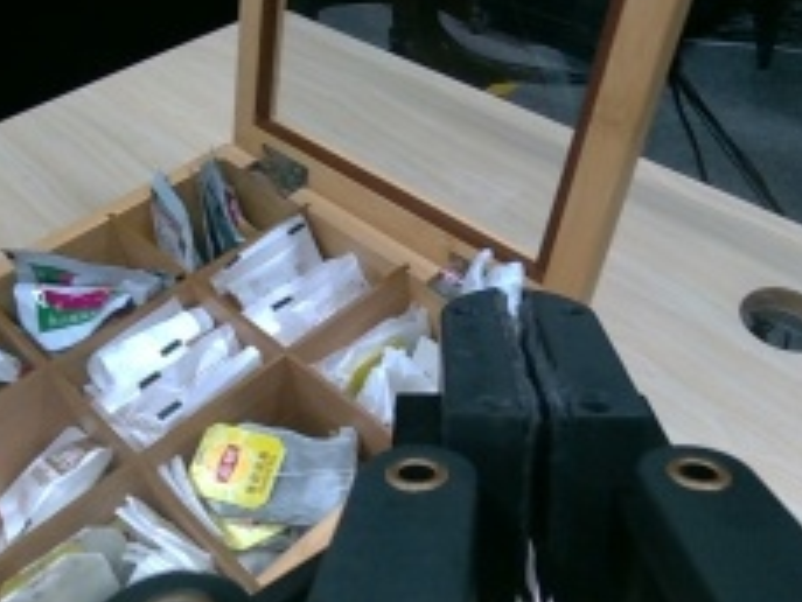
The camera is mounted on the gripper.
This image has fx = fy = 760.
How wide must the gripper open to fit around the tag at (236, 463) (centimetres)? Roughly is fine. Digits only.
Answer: 3
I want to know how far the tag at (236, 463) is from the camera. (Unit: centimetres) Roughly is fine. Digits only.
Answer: 29
